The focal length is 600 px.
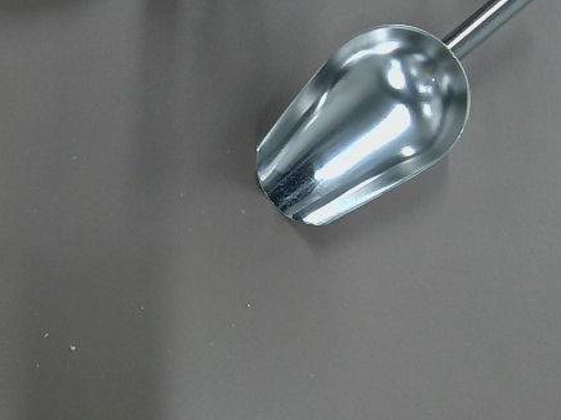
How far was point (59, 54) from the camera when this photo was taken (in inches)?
16.09

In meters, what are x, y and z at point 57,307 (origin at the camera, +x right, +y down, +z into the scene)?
(-0.147, 0.064, 0.390)

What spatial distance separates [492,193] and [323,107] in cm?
13.5

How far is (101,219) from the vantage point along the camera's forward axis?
39.9 cm

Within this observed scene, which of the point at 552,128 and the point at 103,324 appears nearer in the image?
the point at 103,324

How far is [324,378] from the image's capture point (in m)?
0.400

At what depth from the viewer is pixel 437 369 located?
1.334ft

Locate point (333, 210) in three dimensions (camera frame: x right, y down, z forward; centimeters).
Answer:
(3.5, 0.0, 39.6)

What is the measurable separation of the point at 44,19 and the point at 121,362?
0.802ft

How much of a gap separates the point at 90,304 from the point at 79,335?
21 mm

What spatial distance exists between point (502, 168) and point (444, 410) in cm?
16.9

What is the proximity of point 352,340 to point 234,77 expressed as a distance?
19.8cm

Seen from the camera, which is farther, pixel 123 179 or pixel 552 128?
pixel 552 128

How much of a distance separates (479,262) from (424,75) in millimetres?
132

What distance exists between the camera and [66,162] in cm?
40.1

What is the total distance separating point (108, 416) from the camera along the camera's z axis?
1.264 ft

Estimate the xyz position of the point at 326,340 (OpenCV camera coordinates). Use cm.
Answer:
(3.1, 8.7, 40.2)

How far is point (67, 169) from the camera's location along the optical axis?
1.313 ft

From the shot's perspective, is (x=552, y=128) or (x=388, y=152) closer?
(x=388, y=152)

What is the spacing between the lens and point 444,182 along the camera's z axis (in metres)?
0.421

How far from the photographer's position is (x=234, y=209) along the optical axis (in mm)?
407
